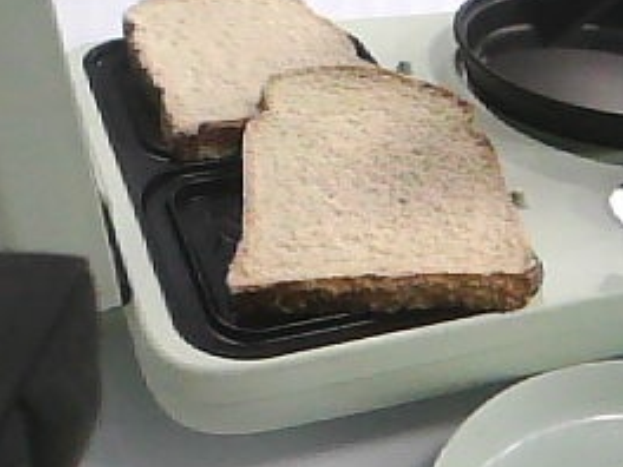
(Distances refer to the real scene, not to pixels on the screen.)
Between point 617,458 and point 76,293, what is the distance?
355 millimetres

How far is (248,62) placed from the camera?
0.526 m

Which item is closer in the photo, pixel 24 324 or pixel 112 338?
pixel 24 324

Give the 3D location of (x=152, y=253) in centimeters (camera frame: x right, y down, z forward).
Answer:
(-5.7, 0.7, 43.5)

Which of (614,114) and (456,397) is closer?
(456,397)

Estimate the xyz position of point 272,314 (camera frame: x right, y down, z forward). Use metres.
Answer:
(-0.013, 0.027, 0.406)

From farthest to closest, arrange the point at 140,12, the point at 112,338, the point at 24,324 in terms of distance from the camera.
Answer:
the point at 140,12 > the point at 112,338 > the point at 24,324

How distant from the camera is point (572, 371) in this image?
0.437 meters

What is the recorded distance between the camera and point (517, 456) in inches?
16.71

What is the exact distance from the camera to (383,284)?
404mm

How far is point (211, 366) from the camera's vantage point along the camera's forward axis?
0.385 metres

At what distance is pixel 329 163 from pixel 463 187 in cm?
5.3

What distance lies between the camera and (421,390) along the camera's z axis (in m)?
0.422

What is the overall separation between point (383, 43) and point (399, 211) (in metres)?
0.180

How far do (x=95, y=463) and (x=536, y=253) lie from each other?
0.571 ft

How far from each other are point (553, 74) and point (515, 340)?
0.671 feet

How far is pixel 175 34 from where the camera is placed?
0.548 meters

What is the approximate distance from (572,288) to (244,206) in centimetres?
12.4

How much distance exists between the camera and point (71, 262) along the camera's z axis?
112mm

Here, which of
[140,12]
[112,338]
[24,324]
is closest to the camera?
[24,324]

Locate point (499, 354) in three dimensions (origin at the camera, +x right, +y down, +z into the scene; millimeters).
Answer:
(68, 44, 424)

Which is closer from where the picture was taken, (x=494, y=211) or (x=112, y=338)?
(x=494, y=211)

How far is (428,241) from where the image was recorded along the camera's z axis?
0.420 metres
